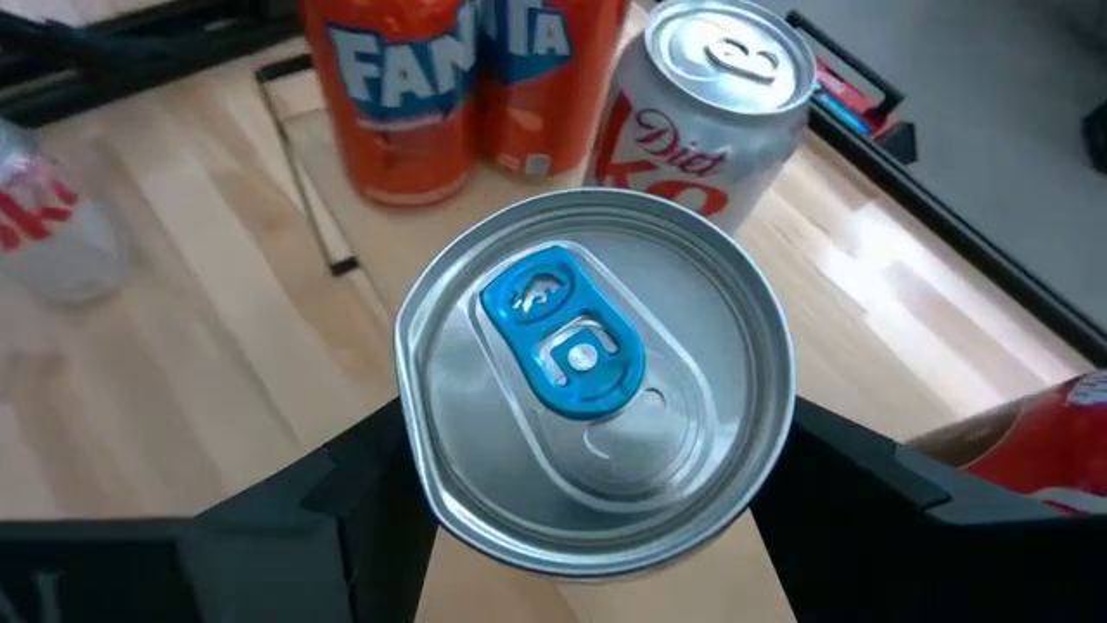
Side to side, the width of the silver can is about 6 cm.
